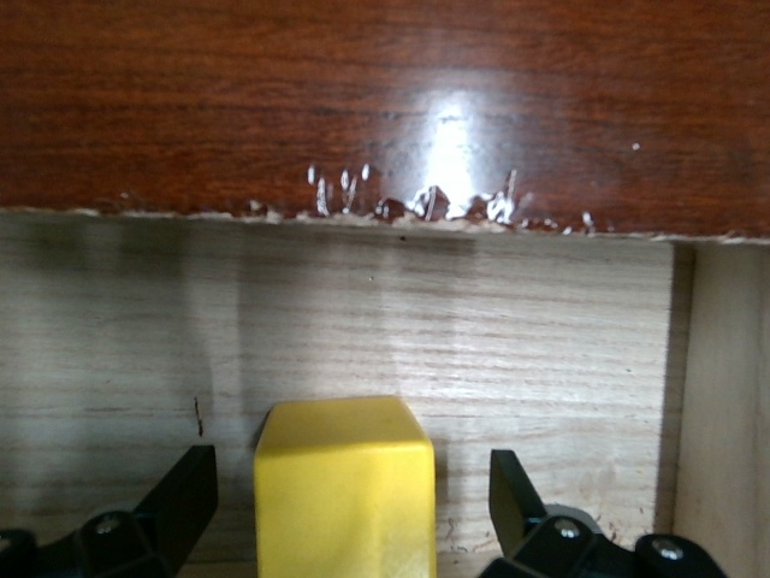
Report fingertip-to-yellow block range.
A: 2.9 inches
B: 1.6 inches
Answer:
B
